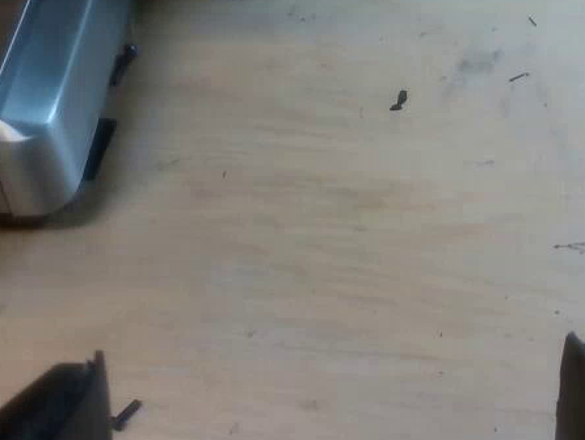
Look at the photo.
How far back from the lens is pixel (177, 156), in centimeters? It's roughly 37.3 cm from the lens.
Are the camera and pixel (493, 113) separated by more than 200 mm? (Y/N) Y
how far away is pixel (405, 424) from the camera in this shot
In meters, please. Somewhere near 0.284 m.
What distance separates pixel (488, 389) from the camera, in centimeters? The camera is 28.7 cm from pixel (488, 389).
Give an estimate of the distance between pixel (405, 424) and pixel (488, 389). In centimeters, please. It comes to 3.3 cm.
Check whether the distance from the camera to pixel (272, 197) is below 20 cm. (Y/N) N
